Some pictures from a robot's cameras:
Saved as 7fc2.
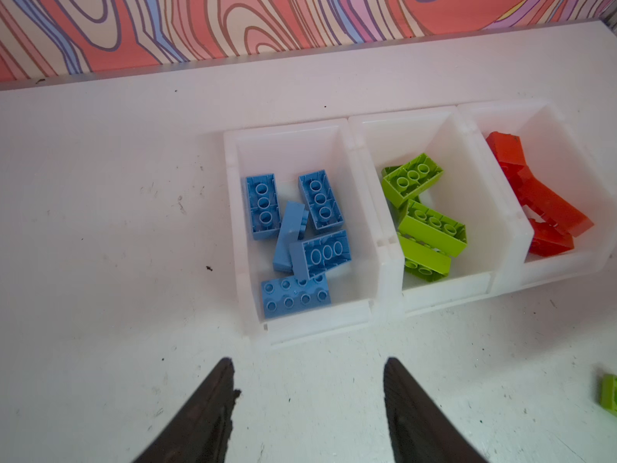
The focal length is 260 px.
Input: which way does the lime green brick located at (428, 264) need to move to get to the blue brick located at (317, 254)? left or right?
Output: Left.
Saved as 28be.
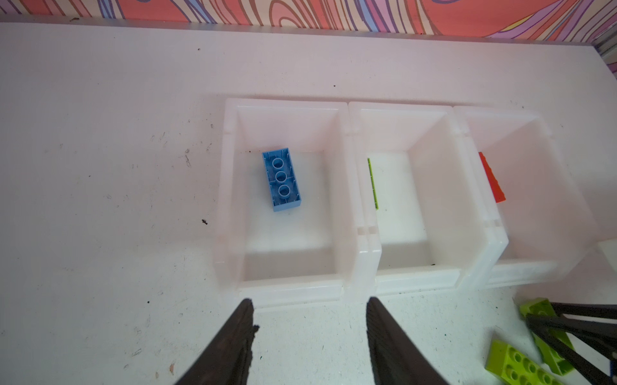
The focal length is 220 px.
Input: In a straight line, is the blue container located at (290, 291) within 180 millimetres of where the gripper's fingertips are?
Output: Yep.
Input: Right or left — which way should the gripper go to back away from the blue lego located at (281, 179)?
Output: Right.
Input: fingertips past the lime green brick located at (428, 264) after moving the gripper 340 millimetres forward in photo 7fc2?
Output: Yep.
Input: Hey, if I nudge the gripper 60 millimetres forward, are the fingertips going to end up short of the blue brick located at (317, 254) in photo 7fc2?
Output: Yep.
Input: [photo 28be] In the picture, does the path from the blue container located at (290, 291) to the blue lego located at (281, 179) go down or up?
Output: Up.
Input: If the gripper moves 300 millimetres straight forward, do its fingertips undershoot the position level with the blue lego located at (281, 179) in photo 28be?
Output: Nope.
